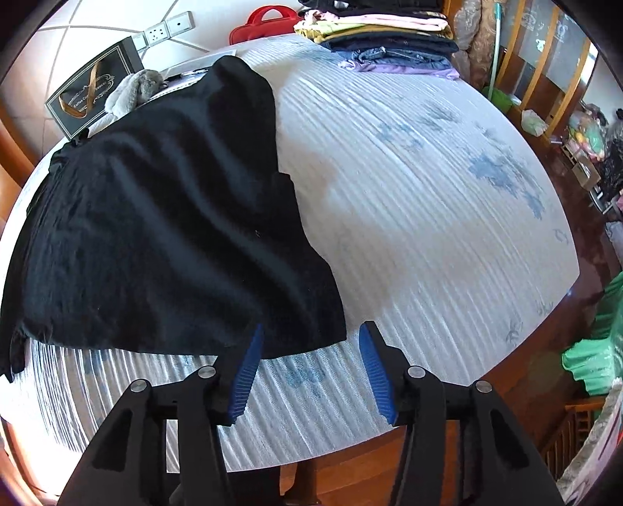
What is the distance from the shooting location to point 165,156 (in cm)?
22.0

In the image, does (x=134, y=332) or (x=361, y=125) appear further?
(x=361, y=125)

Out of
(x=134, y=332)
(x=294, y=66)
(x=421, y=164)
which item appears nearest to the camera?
(x=134, y=332)

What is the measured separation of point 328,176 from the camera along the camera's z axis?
203 mm

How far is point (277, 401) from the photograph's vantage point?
0.440ft

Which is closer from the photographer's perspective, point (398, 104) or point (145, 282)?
point (145, 282)

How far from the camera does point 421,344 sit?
14.4 centimetres

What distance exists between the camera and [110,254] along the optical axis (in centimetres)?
17.7

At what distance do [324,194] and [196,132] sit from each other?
0.183 meters

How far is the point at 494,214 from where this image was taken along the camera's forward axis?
0.600 ft

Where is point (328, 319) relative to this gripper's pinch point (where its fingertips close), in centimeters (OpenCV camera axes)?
(1.1, -0.2, 1.9)

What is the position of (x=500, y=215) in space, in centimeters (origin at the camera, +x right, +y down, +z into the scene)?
(19.2, -4.9, 18.3)

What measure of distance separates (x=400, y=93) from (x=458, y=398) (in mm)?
376

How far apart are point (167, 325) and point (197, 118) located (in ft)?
0.832

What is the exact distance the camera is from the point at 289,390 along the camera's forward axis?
0.449 ft

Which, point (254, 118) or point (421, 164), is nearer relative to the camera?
point (421, 164)

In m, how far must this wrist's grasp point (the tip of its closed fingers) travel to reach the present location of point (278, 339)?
0.028

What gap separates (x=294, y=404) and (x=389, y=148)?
242 millimetres

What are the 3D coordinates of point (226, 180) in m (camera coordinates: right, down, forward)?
(-0.076, -0.076, 0.198)

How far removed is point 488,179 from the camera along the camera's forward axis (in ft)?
0.662

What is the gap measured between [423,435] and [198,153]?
27.6 cm

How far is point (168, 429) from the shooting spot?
12.7 centimetres

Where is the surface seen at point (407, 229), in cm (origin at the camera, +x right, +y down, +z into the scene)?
(7.8, -2.7, 17.9)

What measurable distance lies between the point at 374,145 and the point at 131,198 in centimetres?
26.5

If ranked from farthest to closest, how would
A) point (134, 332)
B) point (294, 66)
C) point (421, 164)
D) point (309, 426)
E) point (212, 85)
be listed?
point (294, 66) → point (212, 85) → point (421, 164) → point (134, 332) → point (309, 426)

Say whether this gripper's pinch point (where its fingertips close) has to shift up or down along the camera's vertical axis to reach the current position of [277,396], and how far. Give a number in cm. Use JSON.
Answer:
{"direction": "down", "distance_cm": 4.8}

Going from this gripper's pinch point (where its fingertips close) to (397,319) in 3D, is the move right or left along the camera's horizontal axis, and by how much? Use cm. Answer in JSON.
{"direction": "right", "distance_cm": 5.8}
